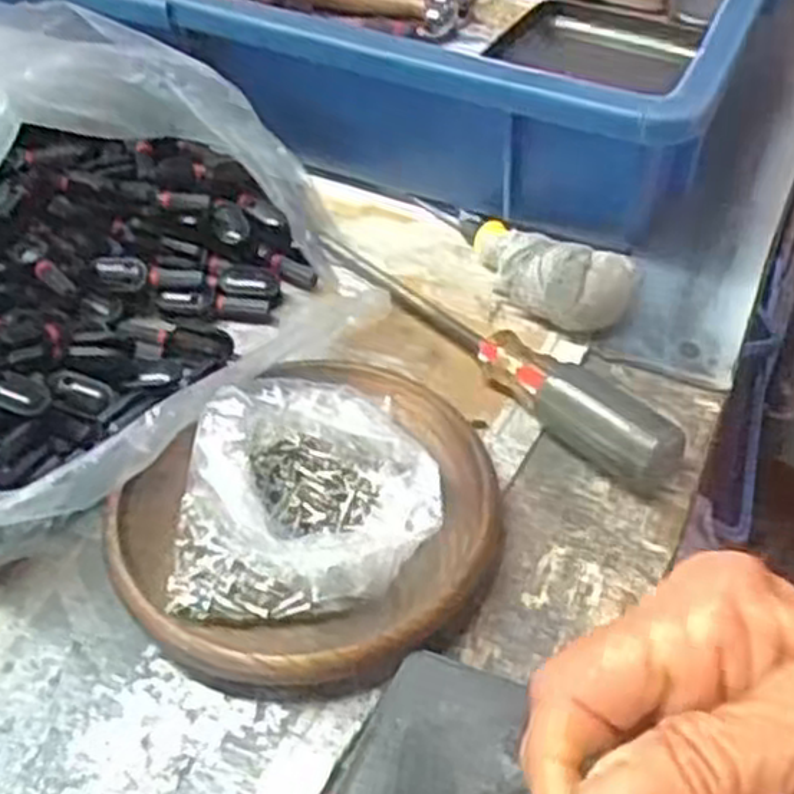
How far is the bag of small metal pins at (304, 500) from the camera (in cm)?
30.5
